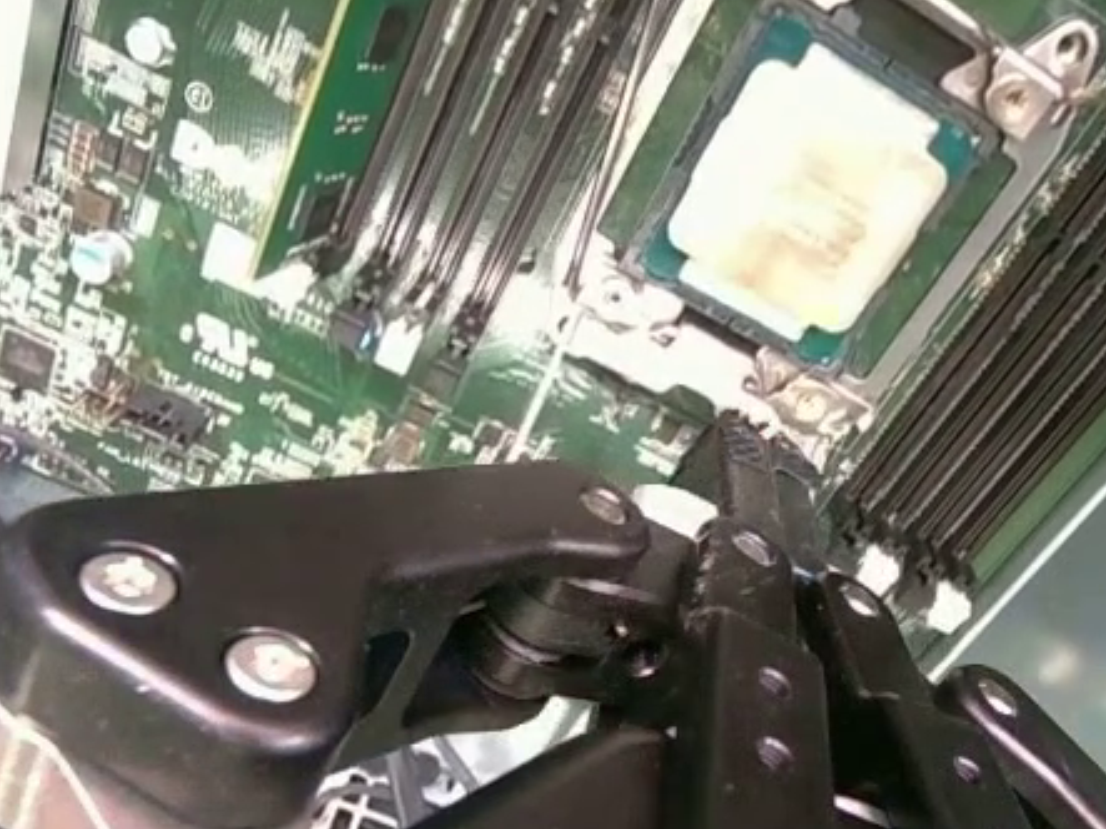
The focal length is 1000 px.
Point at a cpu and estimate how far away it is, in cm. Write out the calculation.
Position in the image: (817, 176)
Edges: (735, 307), (879, 85)
Size in the image = √((879 − 735)² + (307 − 85)²) = 265 px
Physical size ≈ 4.8 cm
Distance from the camera = focal length × physical size ÷ size in the image = 1000 × 4.8 ÷ 265 = 18.1 cm
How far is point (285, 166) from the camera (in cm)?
16.2
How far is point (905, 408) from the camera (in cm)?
21.8
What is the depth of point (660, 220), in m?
0.192
